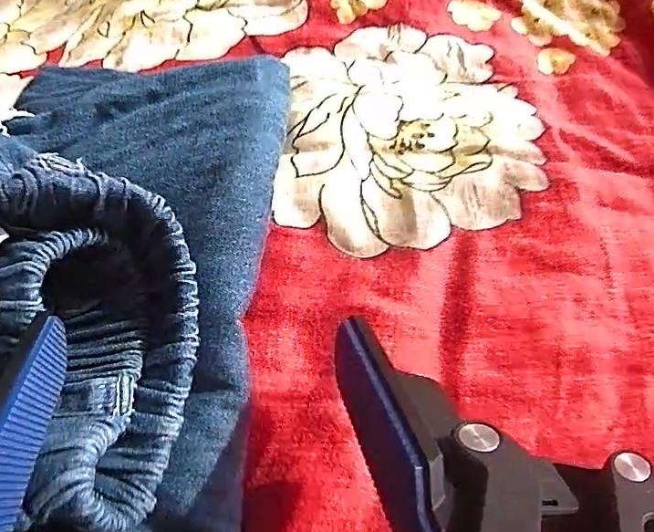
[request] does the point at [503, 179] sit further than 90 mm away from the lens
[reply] yep
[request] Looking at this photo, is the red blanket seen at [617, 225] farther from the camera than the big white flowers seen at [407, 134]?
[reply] nope
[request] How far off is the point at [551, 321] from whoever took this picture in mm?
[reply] 142
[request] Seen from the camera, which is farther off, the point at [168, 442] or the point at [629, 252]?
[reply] point at [629, 252]
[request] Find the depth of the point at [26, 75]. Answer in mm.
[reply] 232
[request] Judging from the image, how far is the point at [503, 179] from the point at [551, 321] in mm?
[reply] 52
